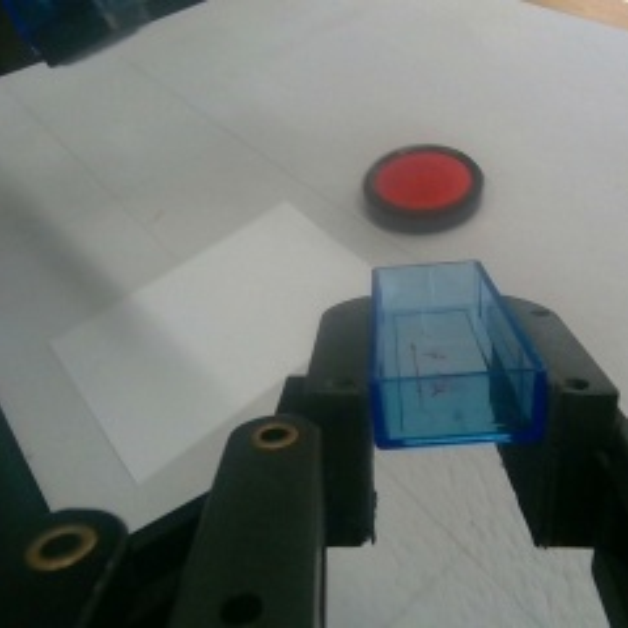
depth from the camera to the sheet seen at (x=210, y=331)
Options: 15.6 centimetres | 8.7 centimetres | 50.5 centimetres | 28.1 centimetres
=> 28.1 centimetres
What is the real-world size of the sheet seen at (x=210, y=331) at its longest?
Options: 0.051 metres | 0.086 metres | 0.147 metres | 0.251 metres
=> 0.147 metres
